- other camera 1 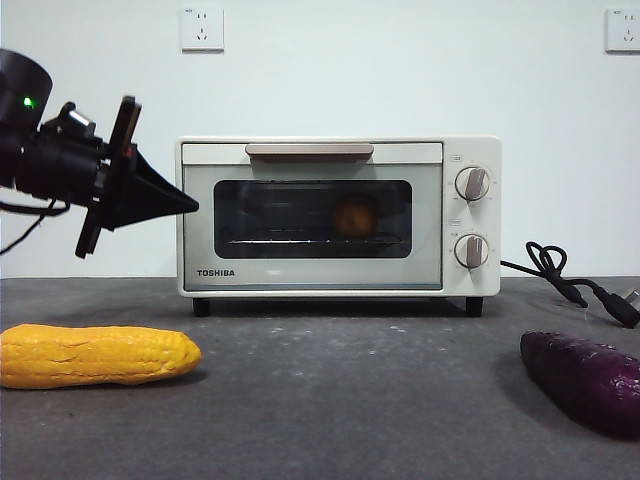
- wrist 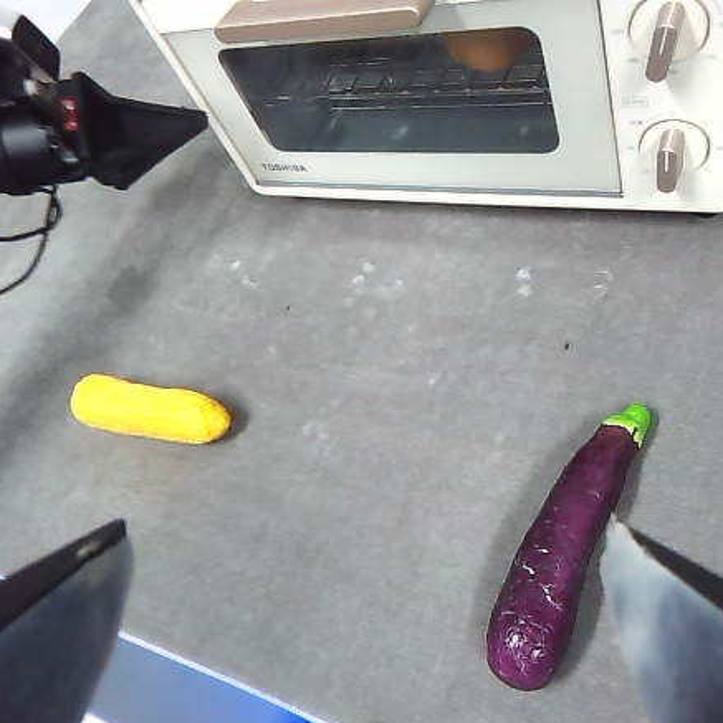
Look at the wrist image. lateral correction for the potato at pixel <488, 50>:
right
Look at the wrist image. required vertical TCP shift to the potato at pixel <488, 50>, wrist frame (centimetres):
up by 10.0
